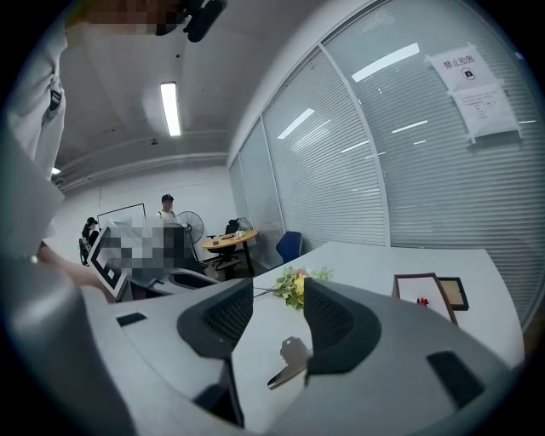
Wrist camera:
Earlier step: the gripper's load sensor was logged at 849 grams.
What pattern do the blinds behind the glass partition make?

Thin horizontal stripes

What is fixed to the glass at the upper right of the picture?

Paper notices

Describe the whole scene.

A gripper reaches over a white table in an office-like room with glass partitions and blinds. Yellow flowers with green leaves and some frames are on the table. People, a fan and a wood-coloured table can be seen in the background.

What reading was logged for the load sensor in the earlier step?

849 grams

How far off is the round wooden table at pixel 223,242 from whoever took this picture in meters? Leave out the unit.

1.90

